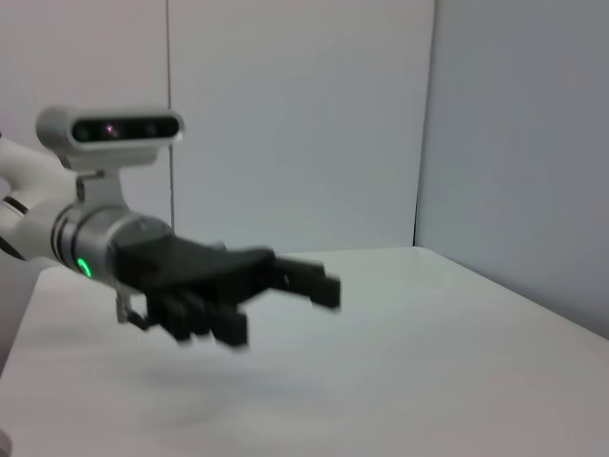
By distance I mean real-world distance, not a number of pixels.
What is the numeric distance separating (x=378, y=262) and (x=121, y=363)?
17.97 inches

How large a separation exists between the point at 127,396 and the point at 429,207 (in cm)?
60.5

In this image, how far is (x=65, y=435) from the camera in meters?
0.41

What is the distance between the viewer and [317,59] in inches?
33.16

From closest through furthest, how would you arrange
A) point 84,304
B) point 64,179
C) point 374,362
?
point 64,179 → point 374,362 → point 84,304

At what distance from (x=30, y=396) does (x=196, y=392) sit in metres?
0.13

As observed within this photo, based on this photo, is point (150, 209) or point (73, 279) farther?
point (150, 209)

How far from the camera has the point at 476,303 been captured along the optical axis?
727 mm

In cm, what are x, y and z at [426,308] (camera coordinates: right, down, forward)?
(14.0, 9.5, 69.6)

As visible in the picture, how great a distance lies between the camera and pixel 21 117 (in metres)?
0.75

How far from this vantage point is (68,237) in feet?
1.43

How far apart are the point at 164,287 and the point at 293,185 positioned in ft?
1.73

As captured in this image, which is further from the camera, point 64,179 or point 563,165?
point 563,165

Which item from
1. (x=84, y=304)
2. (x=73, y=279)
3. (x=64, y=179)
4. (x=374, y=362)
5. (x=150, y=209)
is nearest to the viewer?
(x=64, y=179)

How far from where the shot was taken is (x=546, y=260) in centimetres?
73.1

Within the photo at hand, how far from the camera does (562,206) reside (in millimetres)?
700

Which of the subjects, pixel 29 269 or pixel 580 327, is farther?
pixel 29 269

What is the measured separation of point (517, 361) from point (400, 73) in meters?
0.49

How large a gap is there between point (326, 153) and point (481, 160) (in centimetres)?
22.7

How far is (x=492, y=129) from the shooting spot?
2.606 ft

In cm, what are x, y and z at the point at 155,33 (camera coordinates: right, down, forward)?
(-20.5, -25.9, 76.8)

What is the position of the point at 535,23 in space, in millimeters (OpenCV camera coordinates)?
(273, -252, 709)

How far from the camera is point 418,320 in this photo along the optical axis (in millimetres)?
660
